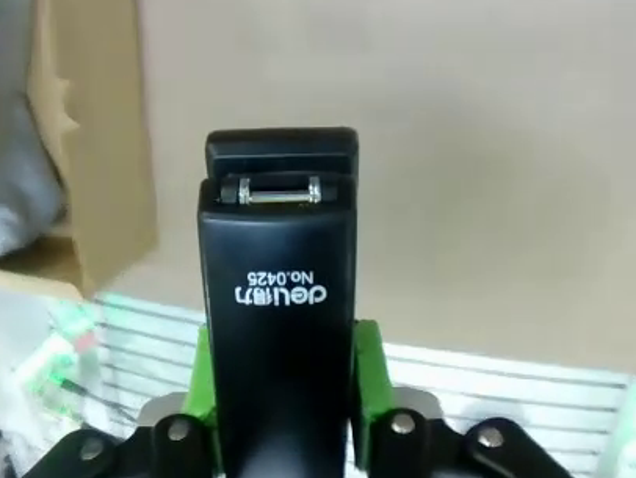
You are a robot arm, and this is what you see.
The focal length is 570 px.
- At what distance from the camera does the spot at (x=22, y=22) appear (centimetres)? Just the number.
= 31.9
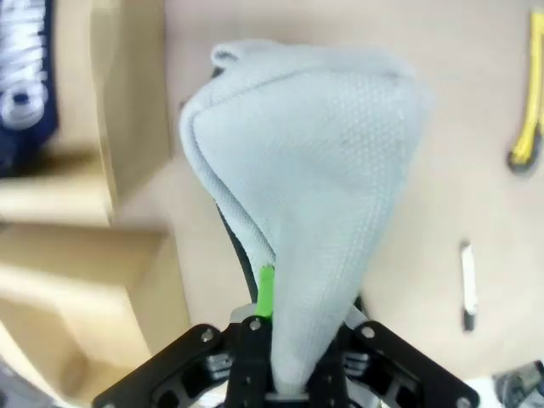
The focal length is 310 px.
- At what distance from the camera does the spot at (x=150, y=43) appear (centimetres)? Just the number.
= 15.0
